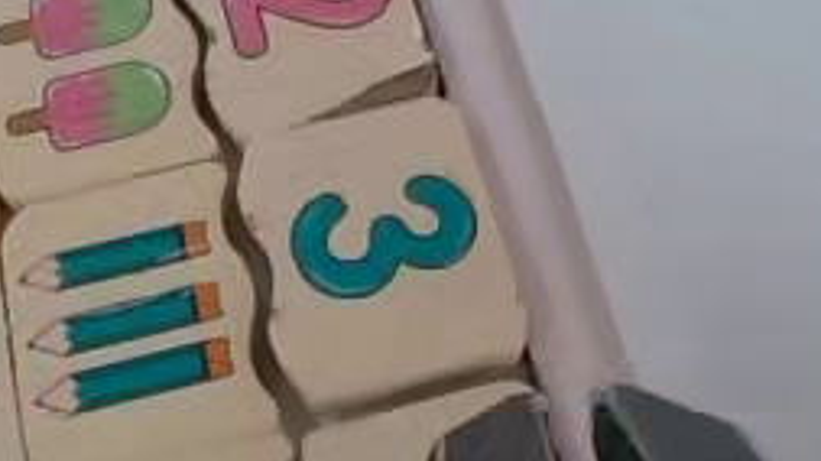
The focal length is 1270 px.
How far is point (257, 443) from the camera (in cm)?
13.5
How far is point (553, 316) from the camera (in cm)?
14.0
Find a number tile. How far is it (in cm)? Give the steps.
Location: (368, 212)
Edges: (272, 281), (496, 224)
Size in the image = sqrt((496 - 272)**2 + (281 - 224)**2) = 231 px
True size ~ 2.6 cm
Depth = focal length * true size / size in the image = 1270 * 2.6 / 231 = 14.3 cm
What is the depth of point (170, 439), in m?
0.135
